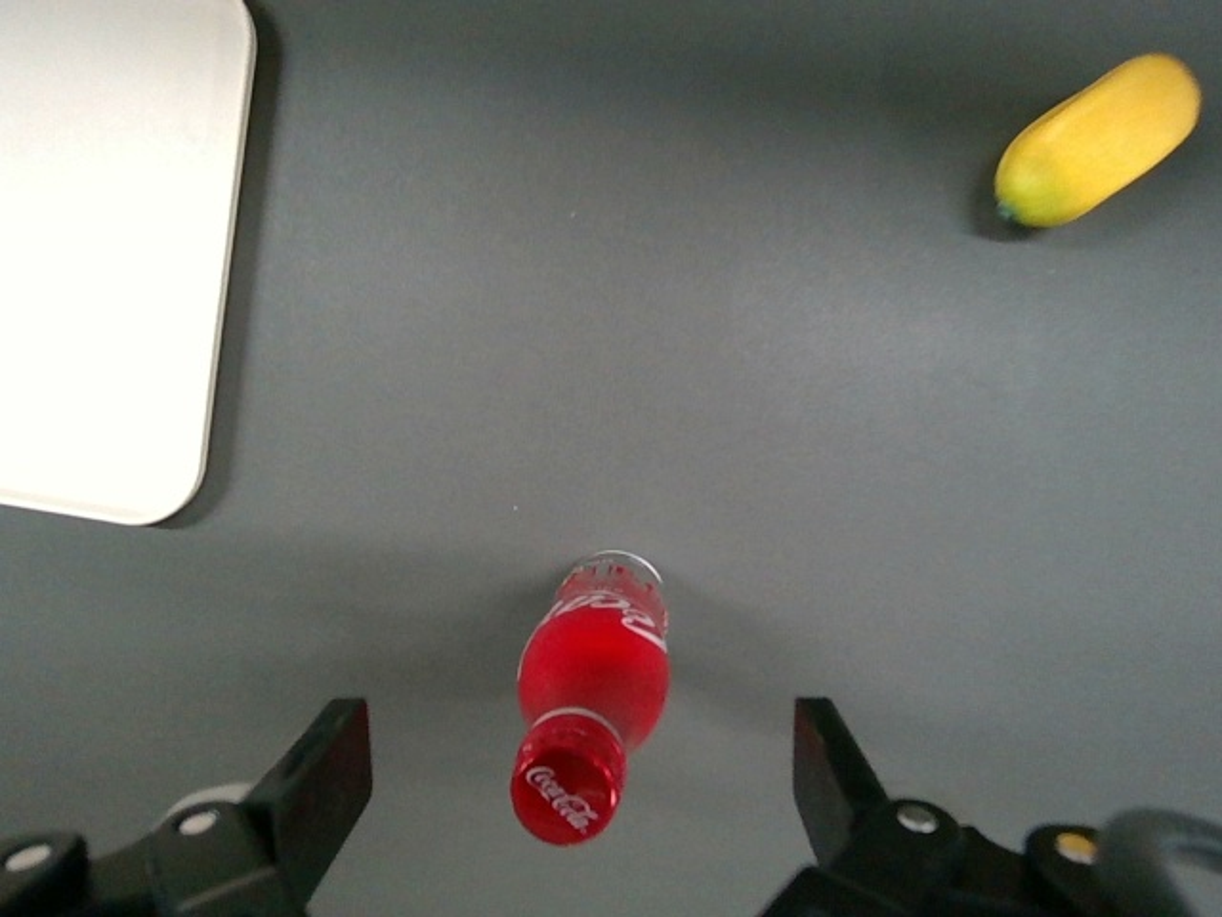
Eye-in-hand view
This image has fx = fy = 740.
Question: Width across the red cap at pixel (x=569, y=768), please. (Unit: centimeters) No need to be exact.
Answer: 3 centimeters

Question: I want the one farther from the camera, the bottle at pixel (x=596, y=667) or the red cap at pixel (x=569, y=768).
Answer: The bottle

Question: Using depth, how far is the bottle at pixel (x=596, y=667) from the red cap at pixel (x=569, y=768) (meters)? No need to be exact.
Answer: 0.05 meters

